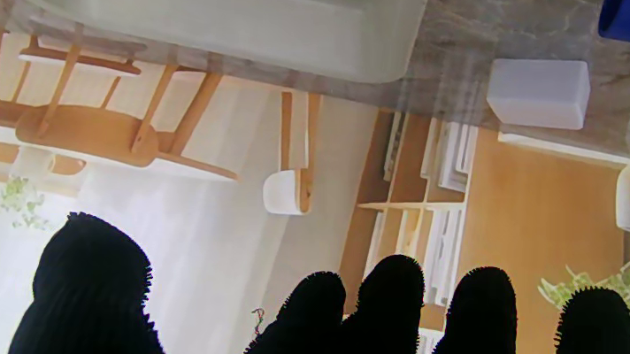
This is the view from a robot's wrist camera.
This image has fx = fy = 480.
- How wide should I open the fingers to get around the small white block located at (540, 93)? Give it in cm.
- 6.3 centimeters
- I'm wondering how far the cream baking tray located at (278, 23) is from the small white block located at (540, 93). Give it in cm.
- 17.1 centimeters
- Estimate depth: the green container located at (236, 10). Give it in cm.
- 29.1 centimeters
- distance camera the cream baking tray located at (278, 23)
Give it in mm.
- 290 millimeters
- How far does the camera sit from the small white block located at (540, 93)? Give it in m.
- 0.311 meters
